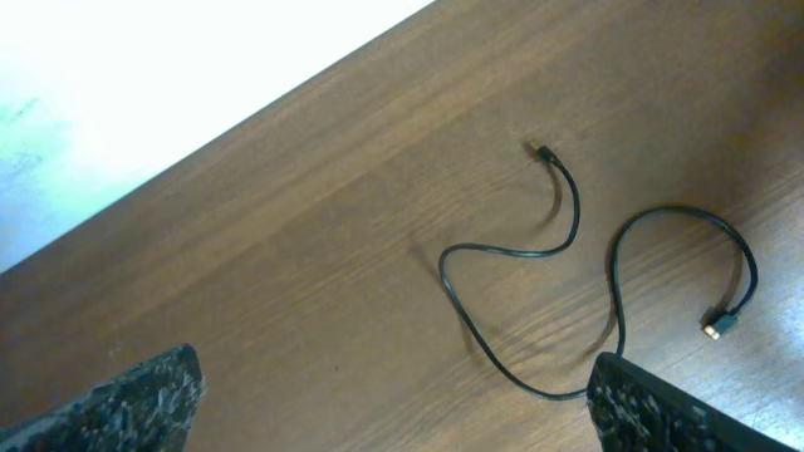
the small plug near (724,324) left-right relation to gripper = right
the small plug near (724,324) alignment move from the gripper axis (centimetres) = 31.2 right and 18.6 down
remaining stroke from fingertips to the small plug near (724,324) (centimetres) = 24.0
